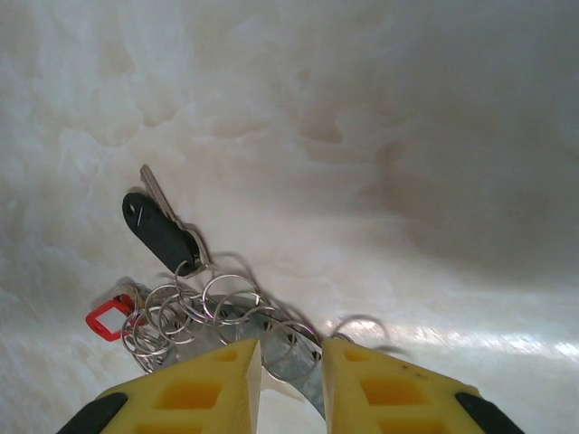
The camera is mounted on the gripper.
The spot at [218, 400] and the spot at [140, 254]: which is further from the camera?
That would be the spot at [140, 254].

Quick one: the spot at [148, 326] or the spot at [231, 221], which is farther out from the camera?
The spot at [148, 326] is further away.

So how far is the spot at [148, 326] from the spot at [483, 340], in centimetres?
~15.7 cm

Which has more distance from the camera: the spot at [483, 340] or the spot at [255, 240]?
I think the spot at [255, 240].

